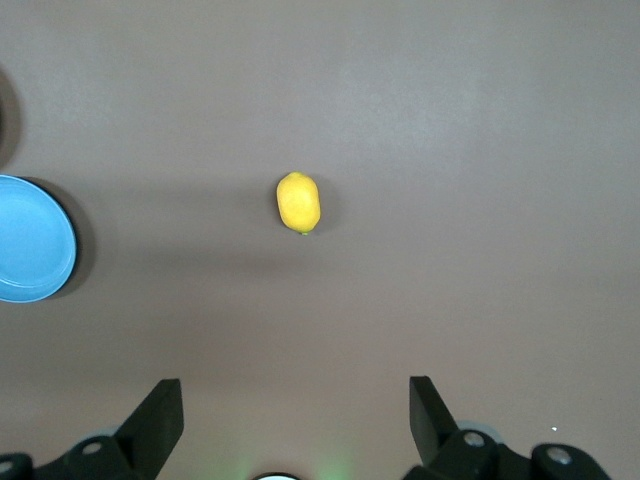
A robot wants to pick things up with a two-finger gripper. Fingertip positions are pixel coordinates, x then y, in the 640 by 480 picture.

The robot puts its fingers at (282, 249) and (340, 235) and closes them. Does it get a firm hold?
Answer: No

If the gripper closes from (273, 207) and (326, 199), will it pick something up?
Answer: Yes

